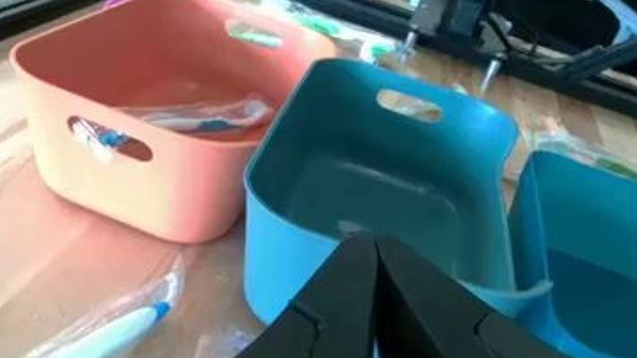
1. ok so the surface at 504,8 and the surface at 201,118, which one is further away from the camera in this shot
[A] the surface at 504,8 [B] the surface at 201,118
A
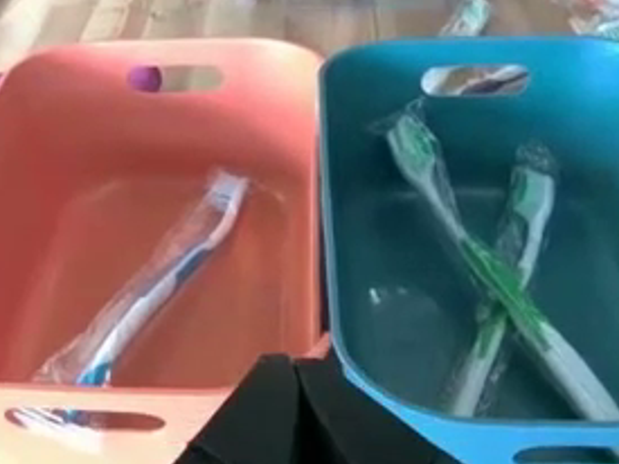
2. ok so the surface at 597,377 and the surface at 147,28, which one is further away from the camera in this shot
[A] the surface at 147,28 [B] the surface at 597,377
A
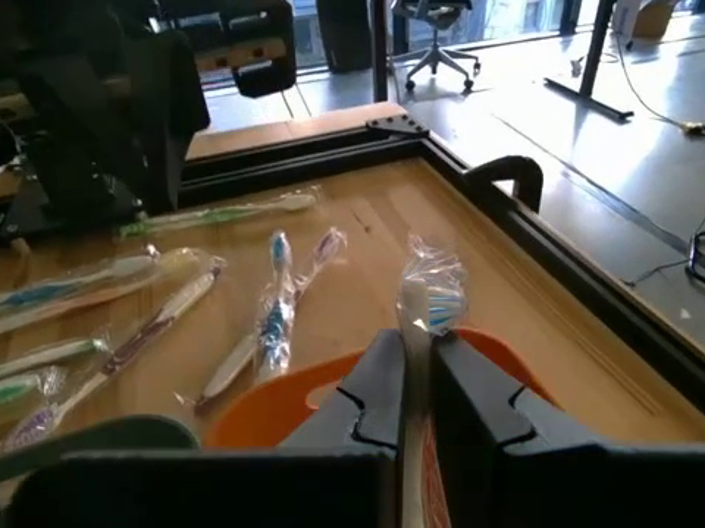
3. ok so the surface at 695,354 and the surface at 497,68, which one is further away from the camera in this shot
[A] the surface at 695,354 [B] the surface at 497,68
B
